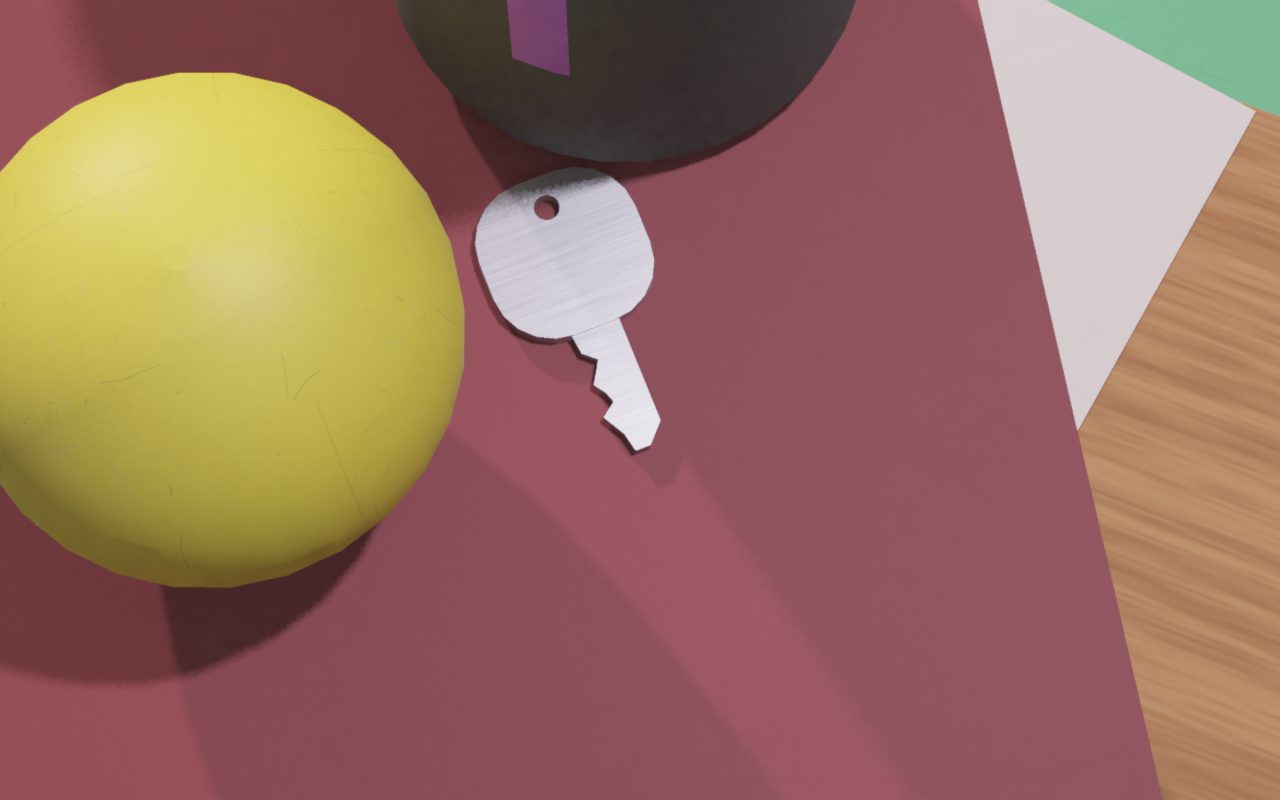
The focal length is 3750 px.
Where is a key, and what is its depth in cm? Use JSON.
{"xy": [575, 279], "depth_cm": 56.8}
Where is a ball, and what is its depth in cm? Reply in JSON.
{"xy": [218, 330], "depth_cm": 49.5}
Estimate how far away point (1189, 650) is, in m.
1.15
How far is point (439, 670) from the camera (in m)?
0.56
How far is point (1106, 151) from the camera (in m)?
1.19
